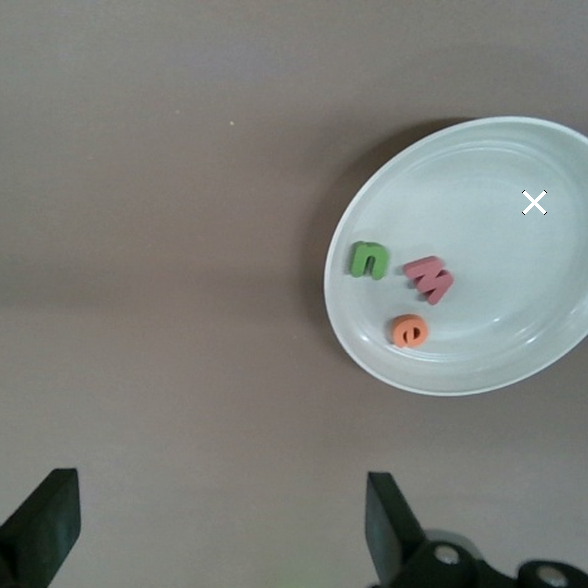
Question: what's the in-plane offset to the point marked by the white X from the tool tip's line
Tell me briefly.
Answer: Just 0.192m right and 0.108m up.

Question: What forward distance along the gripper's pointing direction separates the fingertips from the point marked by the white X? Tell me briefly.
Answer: Looks like 0.164m.

